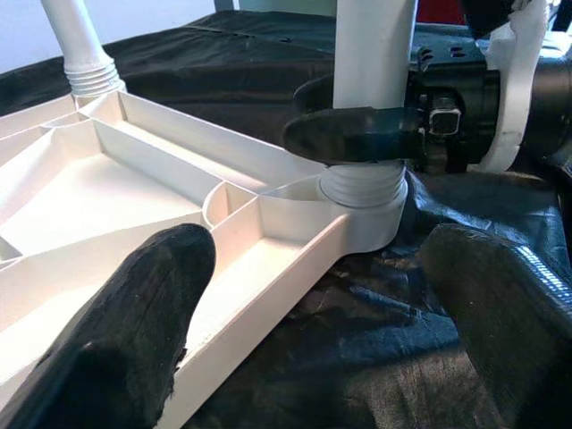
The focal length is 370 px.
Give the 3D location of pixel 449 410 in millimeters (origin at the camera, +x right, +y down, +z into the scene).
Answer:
(63, 78, 145)

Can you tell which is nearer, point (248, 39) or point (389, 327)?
point (389, 327)

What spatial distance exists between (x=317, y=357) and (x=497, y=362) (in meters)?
0.108

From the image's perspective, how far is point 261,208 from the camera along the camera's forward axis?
21.5 cm

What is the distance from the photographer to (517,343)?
66 millimetres

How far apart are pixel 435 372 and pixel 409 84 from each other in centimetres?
13.1

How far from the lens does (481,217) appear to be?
0.795 feet

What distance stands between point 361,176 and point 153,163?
0.169 metres

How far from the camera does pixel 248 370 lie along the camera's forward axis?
0.167 meters

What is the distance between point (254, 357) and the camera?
0.172m

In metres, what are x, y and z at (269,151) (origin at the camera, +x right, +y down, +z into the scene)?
(-0.014, -0.044, 0.257)

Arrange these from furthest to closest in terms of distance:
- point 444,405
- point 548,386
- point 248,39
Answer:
point 248,39
point 444,405
point 548,386

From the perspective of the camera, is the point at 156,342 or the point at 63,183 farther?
the point at 63,183

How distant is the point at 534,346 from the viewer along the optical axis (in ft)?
0.204

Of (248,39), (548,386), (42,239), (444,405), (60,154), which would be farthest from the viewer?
(248,39)

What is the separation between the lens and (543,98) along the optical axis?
15.2 centimetres

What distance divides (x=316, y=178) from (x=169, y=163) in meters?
0.116

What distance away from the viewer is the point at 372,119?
165 millimetres

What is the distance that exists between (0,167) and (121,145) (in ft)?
0.288

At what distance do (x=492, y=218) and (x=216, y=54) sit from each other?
481 mm

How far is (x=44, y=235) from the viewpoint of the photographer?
0.239 metres

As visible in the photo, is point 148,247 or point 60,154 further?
point 60,154

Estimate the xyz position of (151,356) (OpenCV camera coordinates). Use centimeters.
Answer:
(-2.5, 2.6, 6.6)
